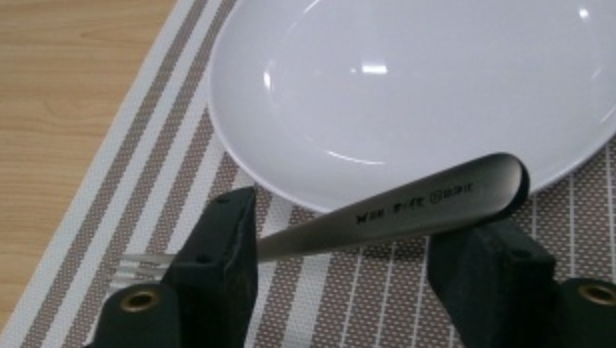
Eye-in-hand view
fork pixel - (387,217)
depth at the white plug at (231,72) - Not found
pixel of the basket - No basket visible
the point at (381,25) camera range - 0.23 meters
the point at (83,325) depth estimate - 0.19 meters
